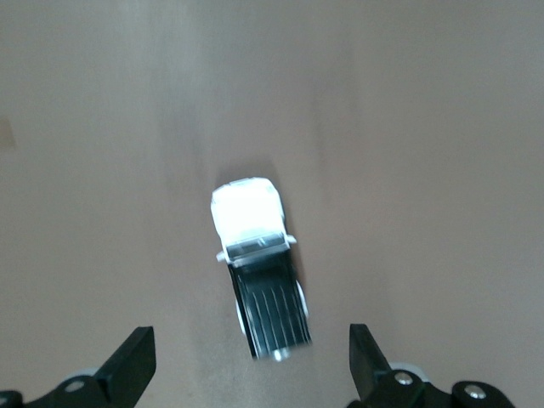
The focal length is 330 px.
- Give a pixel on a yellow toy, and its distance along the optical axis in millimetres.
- I don't see any yellow toy in this image.
- At which pixel can you see the white jeep toy, and how far away, in millimetres?
- (257, 272), 233 mm
